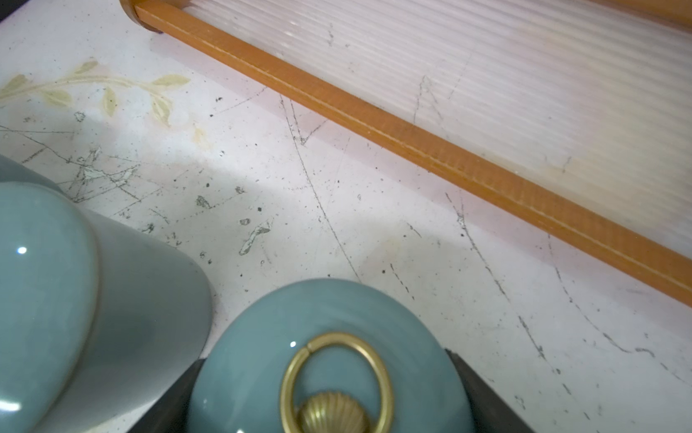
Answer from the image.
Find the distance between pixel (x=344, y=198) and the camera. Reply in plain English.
Measured from the camera, pixel (x=344, y=198) is 17 cm away.

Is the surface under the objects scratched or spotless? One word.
Scratched

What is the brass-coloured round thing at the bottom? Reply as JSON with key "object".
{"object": "ring"}

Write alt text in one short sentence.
Glossy blue-green containers sit on a scratched white surface beside a wood-edged ribbed panel.

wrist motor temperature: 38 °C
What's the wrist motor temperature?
The wrist motor temperature is 38 °C.

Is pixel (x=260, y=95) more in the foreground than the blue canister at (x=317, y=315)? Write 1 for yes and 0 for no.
0

